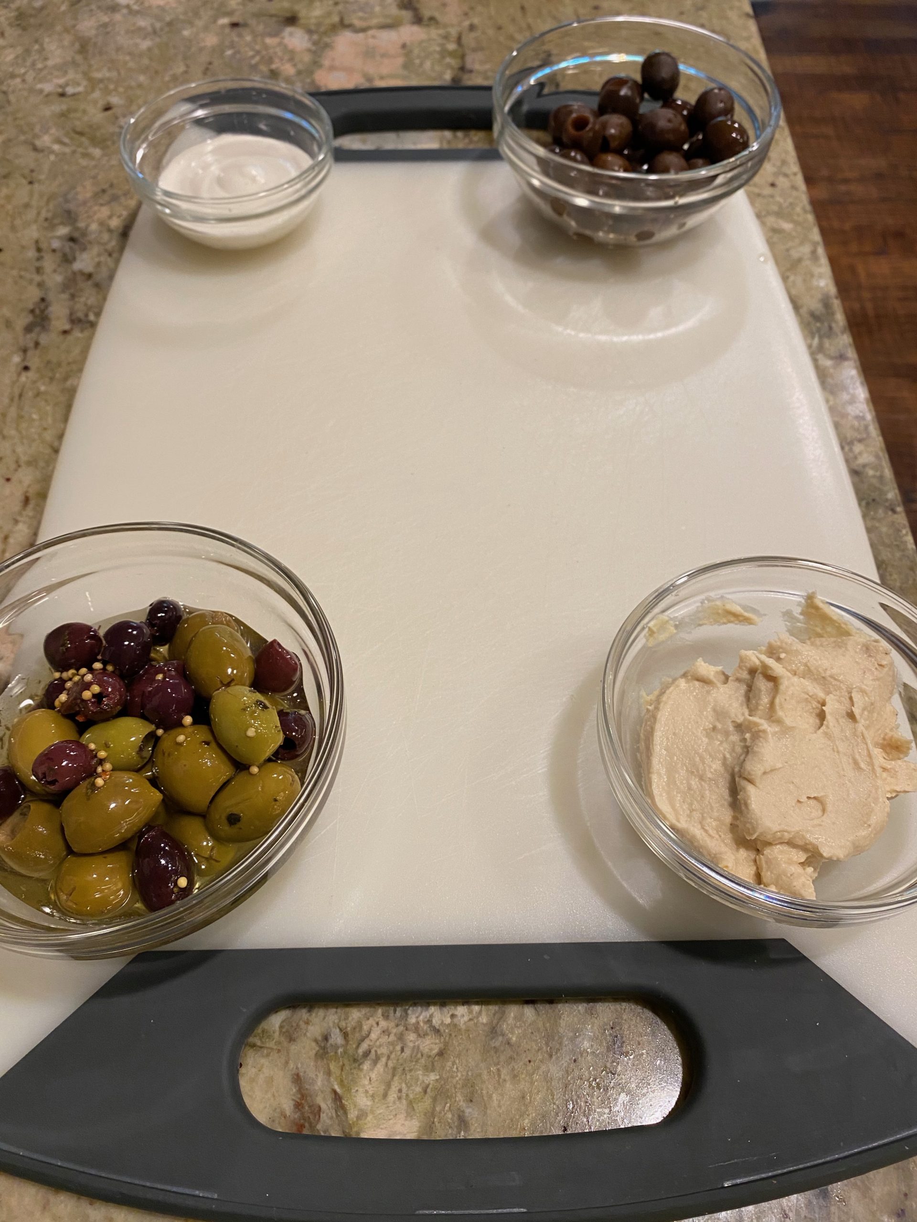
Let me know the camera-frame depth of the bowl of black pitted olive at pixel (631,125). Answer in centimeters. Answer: The range from the camera to the bowl of black pitted olive at pixel (631,125) is 40.9 cm.
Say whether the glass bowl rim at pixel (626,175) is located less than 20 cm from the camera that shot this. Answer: No
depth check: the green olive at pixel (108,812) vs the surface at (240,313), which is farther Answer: Of the green olive at pixel (108,812) and the surface at (240,313), the more remote from the camera is the surface at (240,313).
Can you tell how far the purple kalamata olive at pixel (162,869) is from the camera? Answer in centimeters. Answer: The distance between the lens and the purple kalamata olive at pixel (162,869) is 26.6 cm.
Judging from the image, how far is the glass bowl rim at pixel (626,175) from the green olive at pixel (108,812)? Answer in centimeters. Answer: Measured in 3D, the distance from the glass bowl rim at pixel (626,175) to the green olive at pixel (108,812) is 28.2 cm.
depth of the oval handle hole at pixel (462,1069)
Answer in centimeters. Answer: The distance from the camera to the oval handle hole at pixel (462,1069) is 29.1 cm.
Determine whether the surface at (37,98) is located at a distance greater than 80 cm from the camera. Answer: No
